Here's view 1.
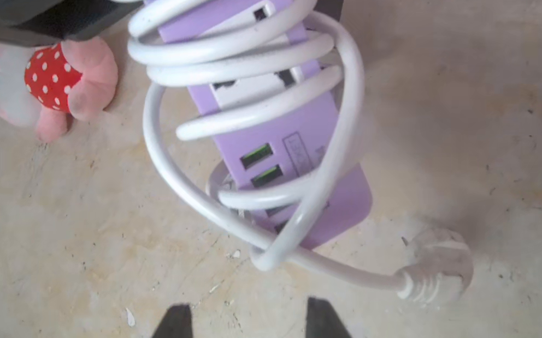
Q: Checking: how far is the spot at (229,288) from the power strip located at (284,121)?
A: Straight line: 20.4 cm.
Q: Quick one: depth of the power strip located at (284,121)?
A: Looks like 13.6 cm.
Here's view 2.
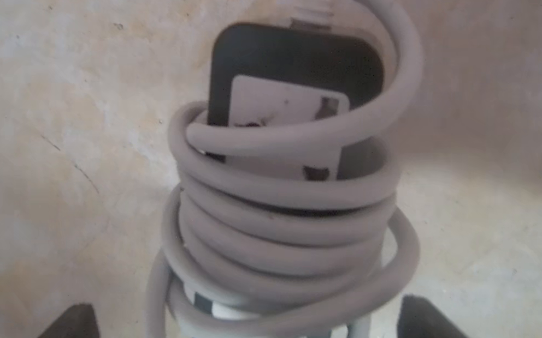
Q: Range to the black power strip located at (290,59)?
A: Somewhere near 9.6 cm.
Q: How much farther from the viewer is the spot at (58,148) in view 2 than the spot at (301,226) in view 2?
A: Roughly 9.9 cm.
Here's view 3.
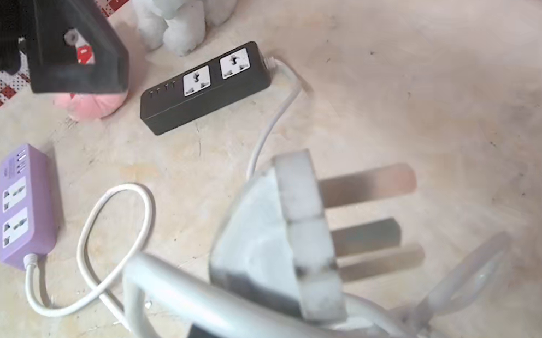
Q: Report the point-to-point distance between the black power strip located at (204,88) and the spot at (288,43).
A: They're about 12.1 cm apart.
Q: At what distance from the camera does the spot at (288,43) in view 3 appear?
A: Its depth is about 45.1 cm.
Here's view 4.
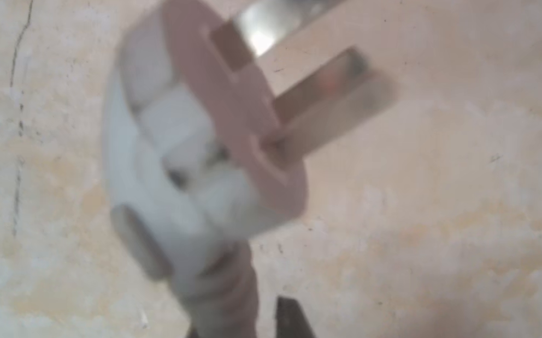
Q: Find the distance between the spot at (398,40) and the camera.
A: It's 24.4 cm away.
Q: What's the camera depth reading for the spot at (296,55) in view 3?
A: Somewhere near 43.5 cm.
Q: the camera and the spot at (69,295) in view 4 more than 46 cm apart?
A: no
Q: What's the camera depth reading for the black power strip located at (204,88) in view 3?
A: 41.3 cm.
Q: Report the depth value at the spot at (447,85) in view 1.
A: Approximately 27.1 cm.
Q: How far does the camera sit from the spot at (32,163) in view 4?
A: It's about 20.9 cm away.
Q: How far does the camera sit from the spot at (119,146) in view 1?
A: Roughly 39.4 cm from the viewpoint.
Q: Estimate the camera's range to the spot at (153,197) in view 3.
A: 40.2 cm.
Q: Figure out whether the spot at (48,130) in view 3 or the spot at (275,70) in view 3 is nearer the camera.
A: the spot at (275,70) in view 3
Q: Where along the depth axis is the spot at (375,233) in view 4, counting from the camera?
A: The camera is 24.0 cm from the spot at (375,233) in view 4.
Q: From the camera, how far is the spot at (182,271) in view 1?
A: The spot at (182,271) in view 1 sits about 32.7 cm away.
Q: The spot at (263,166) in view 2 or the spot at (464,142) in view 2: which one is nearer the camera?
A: The spot at (263,166) in view 2 is nearer.
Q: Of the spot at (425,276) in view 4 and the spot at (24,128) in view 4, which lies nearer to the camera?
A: The spot at (24,128) in view 4 is closer.
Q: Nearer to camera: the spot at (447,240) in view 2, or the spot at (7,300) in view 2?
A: The spot at (447,240) in view 2.
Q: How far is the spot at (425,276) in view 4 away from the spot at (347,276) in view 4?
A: 4.9 cm
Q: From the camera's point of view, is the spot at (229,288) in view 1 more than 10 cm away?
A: yes
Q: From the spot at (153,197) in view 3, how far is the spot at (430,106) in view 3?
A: Roughly 29.3 cm.
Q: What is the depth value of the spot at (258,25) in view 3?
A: Maybe 48.5 cm.
